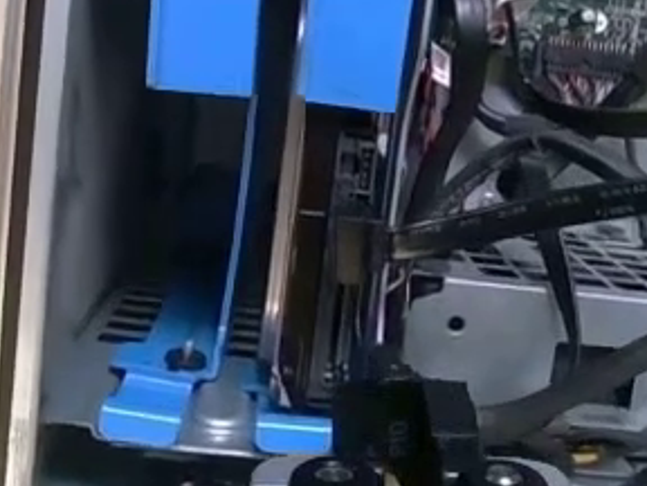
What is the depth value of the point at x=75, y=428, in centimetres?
About 19.0 cm.
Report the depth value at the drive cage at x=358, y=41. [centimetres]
About 17.1 cm.
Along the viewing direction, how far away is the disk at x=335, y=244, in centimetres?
About 18.6 cm.
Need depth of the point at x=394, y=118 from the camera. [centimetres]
About 18.1 cm.
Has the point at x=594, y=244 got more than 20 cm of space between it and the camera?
Yes.
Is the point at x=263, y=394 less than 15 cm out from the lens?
No.
